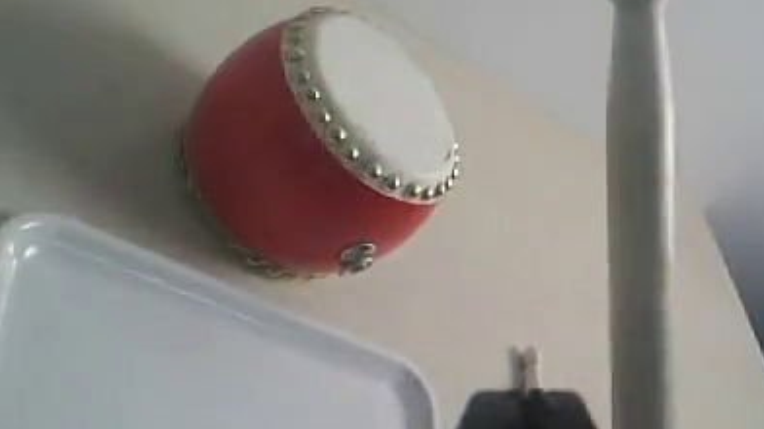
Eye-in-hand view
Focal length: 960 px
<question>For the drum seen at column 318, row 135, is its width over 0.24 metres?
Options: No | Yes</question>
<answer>No</answer>
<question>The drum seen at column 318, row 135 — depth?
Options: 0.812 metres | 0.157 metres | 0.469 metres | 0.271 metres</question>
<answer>0.469 metres</answer>
